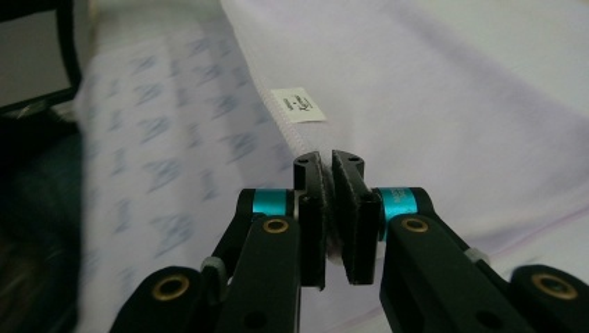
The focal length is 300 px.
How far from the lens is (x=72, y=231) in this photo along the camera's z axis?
12.86 inches

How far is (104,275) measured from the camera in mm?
184

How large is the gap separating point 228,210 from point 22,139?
31.5 cm

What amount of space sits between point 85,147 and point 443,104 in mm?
298

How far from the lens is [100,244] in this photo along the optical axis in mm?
196

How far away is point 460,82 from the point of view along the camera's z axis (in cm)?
25.6

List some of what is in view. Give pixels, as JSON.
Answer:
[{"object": "white label", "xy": [297, 104]}]

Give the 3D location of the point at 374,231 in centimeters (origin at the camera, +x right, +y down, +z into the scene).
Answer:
(2.1, 1.7, 7.8)

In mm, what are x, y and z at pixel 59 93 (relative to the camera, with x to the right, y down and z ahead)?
(-958, -296, 1222)

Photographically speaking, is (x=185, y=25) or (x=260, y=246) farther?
(x=185, y=25)

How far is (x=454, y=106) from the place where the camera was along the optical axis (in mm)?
241

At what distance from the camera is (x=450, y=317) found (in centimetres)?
4.5

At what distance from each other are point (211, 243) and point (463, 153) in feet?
0.602

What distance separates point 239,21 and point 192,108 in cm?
9.6

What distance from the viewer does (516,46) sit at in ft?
0.914

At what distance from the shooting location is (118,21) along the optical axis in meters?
0.385

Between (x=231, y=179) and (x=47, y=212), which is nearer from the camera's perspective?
(x=231, y=179)

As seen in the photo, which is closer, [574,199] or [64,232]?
[574,199]
